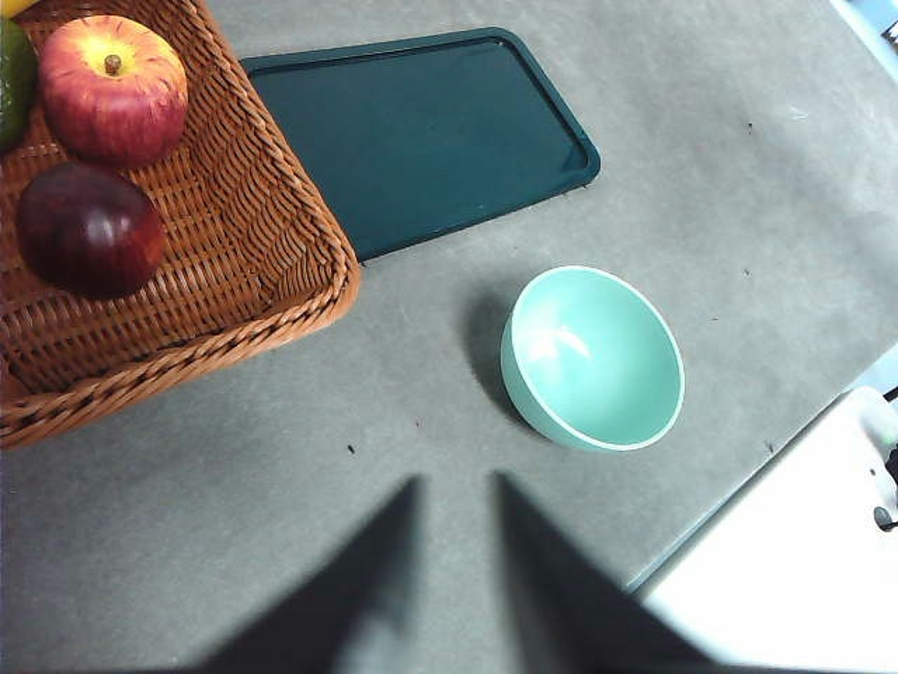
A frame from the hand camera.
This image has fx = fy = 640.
Q: How far are the gripper fingertips from the wicker basket at pixel column 267, row 226?
A: 27.2 centimetres.
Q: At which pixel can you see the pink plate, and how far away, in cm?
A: Not in the image.
Q: how to center the jaws on the plum at pixel column 87, row 229? left or right, up or down, how much
A: 16.4 centimetres to the left; 1.7 centimetres up.
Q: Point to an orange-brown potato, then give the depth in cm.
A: No orange-brown potato in view.
